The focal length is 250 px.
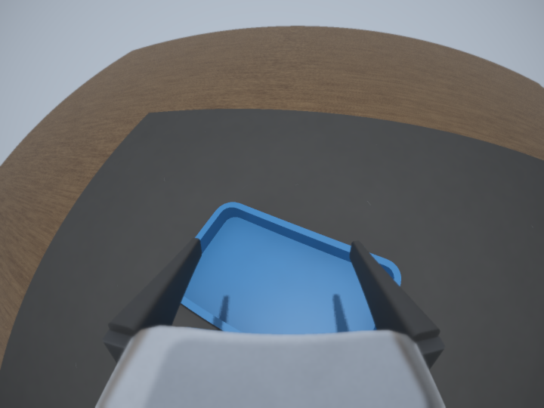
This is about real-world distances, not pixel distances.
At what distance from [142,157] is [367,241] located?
381mm

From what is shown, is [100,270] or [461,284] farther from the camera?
[100,270]

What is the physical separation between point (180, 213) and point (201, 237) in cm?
7.2

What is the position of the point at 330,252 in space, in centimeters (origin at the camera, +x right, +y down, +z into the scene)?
(5.9, 4.9, 24.2)

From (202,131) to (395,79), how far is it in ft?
7.136

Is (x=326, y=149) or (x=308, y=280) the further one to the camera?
(x=326, y=149)

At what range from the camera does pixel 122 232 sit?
0.290 meters

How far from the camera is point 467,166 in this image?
30.7cm

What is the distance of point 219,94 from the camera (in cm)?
187.2

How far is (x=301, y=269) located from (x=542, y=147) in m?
2.687

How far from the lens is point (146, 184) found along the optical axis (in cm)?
34.3

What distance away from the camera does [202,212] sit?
29.8 cm

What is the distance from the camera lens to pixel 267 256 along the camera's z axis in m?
0.250

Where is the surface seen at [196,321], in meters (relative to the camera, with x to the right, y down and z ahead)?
(-0.075, 0.115, 0.215)

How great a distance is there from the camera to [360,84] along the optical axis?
1804 mm

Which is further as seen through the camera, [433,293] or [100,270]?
[100,270]

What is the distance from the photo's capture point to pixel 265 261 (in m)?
0.247
